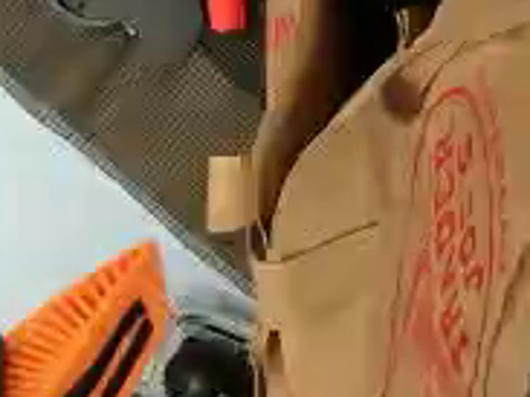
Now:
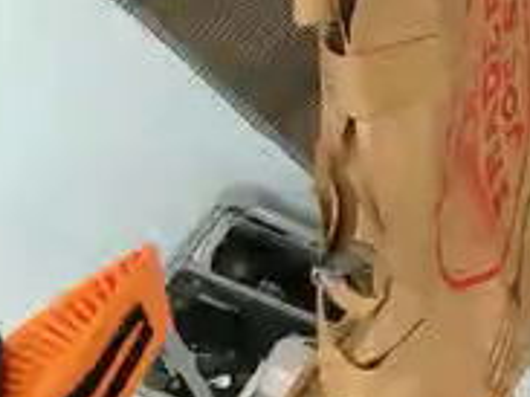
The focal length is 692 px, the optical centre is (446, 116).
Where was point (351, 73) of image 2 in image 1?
[274, 281]
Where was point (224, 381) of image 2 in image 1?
out of view
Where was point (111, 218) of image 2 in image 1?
hidden
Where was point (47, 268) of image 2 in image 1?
out of view
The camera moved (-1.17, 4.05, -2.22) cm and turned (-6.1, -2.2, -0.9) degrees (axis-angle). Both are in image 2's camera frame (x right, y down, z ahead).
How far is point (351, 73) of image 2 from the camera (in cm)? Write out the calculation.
Match in image 1: (274, 281)
Lens distortion: small
Corrected for the turn = (274, 281) rotated by (6.1, 2.2, 0.9) degrees = (303, 201)
Parallax in y = 201 − 73 = 128 px
Pixels from centre = 201 − 116 = 85 px
Depth = (focal length × move down − pixels from centre × move ahead) / parallax = (692 × 4.05 − 85 × (-2.22)) / 128 = (2802.6 − (-188.7)) / 128 = 2991.3 / 128 = 23.4 cm
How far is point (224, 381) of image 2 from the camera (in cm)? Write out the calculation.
Match in image 1: out of view, so can't triangulate
Depth ≈ 89.6 cm
